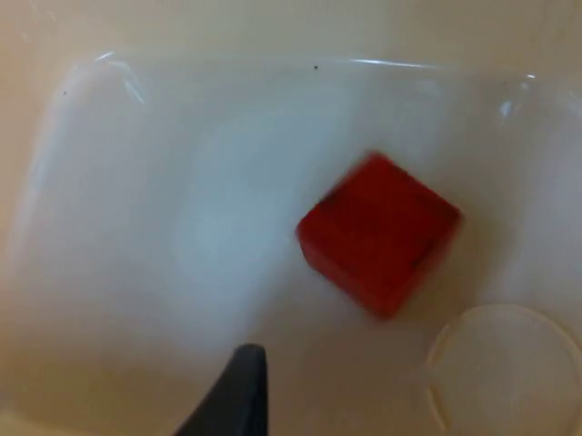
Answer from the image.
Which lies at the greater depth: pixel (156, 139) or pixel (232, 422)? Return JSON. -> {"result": "pixel (156, 139)"}
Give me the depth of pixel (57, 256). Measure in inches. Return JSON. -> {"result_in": 12}
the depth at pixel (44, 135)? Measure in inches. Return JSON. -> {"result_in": 13}
